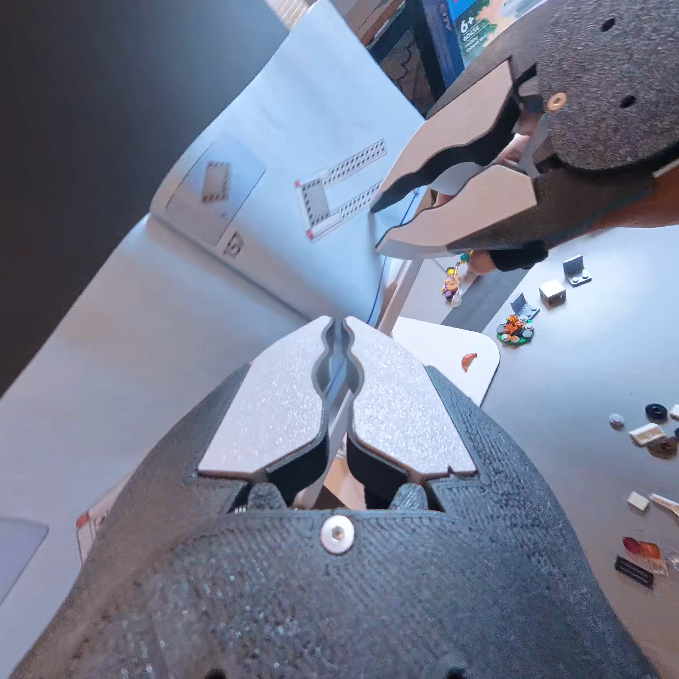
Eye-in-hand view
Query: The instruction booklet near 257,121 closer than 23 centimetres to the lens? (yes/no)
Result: yes
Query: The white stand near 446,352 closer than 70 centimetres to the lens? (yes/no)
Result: yes
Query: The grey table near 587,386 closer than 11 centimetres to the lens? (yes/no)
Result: no
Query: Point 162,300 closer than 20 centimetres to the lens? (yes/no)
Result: yes
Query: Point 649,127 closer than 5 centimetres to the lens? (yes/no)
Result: no
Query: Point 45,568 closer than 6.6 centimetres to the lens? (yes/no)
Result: no
